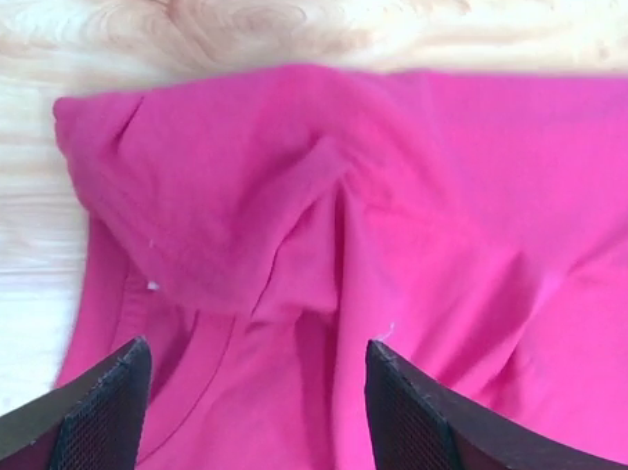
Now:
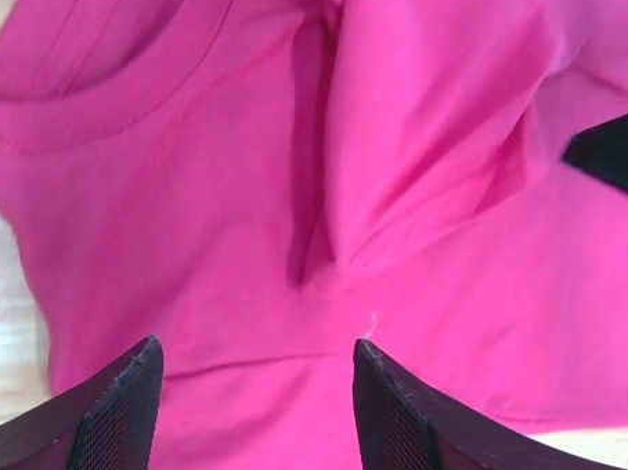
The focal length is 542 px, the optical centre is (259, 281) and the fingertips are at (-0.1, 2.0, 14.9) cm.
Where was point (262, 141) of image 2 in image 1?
[275, 418]
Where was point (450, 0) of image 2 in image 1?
[432, 264]
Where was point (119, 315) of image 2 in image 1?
out of view
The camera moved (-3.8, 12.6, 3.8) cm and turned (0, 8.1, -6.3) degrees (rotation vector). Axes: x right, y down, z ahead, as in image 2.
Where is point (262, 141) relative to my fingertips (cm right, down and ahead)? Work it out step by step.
Match in image 1: (275, 418)
Lens distortion: small
With the camera's turn undone = (275, 418) rotated by (0, -8.1, 6.3) degrees = (183, 416)
Parallax in y = 416 - 141 = 275 px
Pixels from centre = 416 - 281 = 135 px
Depth = (focal length * move down - pixels from centre * move ahead) / parallax = (542 * 12.6 - 135 * 3.8) / 275 = (6829.2 - 513) / 275 = 6316.2 / 275 = 23.0 cm
Right of the camera = (x - centre x) * depth / focal length = (262 - 259) * 23.0 / 542 = 0.1 cm
Down from the camera = (y - centre y) * depth / focal length = (141 - 281) * 23.0 / 542 = -5.9 cm
From the fingertips = (right, down, depth) - fingertips = (0.1, -5.9, 23.0) - (-0.1, 2.0, 14.9) = (0.2, -7.9, 8.1) cm
Between the fingers? no
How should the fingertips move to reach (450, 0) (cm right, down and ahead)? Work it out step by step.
Match in image 1: (432, 264)
Lens distortion: small
With the camera's turn undone = (432, 264) rotated by (0, -8.1, 6.3) degrees = (352, 279)
Parallax in y = 279 - 0 = 279 px
Pixels from centre = 279 - 281 = -2 px
Depth = (focal length * move down - pixels from centre * move ahead) / parallax = (542 * 12.6 - (-2) * 3.8) / 279 = (6829.2 - (-7.6)) / 279 = 6836.8 / 279 = 24.5 cm
Right of the camera: about 8.7 cm
Down from the camera: about -12.9 cm
From the fingertips = (right, down, depth) - fingertips = (8.7, -12.9, 24.5) - (-0.1, 2.0, 14.9) = (8.8, -14.9, 9.6) cm
Between the fingers? no
